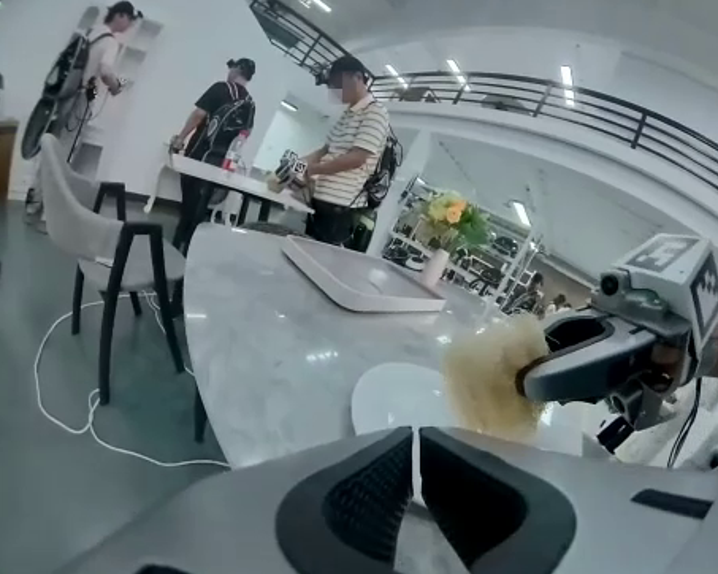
In this image, the depth of the plate at (392, 397) is roughly 0.19 m.
distance from the plate at (392, 397) to the point at (633, 302) is roughly 0.21 m
The nearer to the camera, of the point at (630, 218) and the point at (631, 278), is the point at (631, 278).
Relative to the point at (593, 145), the point at (484, 111) is further back by 1.02 m.
Comparing the point at (633, 302) with the point at (595, 194), the nearer to the camera is the point at (633, 302).
The distance between the lens and the point at (506, 403) is 0.12 m.
